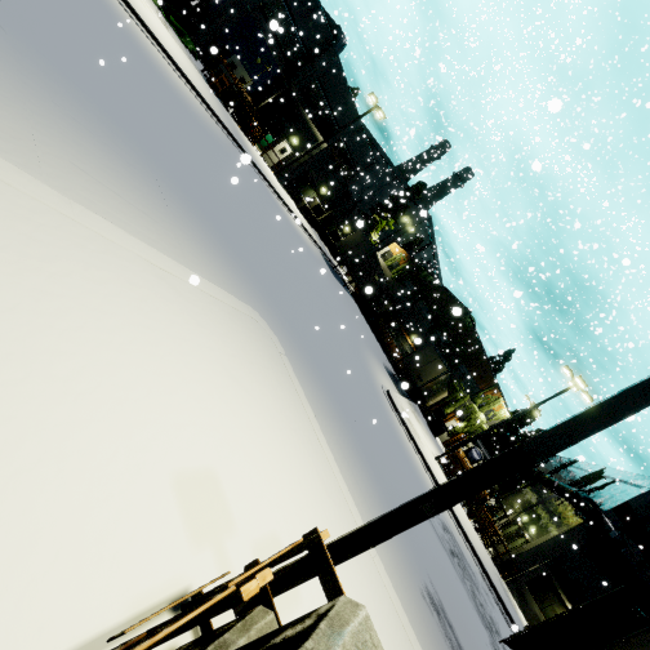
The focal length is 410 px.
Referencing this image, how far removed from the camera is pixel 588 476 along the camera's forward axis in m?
33.4

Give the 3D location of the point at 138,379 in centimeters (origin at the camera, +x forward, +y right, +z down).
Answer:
(425, -189, 55)

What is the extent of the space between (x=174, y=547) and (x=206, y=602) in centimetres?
192

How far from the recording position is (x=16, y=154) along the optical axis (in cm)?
488

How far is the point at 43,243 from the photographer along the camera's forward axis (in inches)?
160

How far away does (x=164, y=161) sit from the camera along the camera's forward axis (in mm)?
9926

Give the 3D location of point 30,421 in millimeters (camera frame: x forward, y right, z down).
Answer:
(2967, -2073, 671)

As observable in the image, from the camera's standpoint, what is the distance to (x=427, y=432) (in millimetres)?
32318

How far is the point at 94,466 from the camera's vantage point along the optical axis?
10.6 feet

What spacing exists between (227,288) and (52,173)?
4184mm

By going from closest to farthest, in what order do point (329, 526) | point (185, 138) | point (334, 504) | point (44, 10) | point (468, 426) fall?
point (329, 526) → point (334, 504) → point (44, 10) → point (185, 138) → point (468, 426)

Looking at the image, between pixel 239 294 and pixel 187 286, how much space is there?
120 inches

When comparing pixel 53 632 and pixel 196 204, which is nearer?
pixel 53 632

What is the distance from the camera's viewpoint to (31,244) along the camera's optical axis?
12.8 feet

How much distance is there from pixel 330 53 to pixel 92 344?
124 feet

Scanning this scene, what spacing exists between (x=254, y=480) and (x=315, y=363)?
753 cm

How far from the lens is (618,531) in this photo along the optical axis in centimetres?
2318

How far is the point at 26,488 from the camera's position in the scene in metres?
2.69

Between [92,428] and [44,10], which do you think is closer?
[92,428]

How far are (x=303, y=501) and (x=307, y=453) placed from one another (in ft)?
3.99

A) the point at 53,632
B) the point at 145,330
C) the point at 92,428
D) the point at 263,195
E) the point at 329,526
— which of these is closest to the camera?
the point at 53,632

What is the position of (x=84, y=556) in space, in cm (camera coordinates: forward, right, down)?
(282, -159, 153)
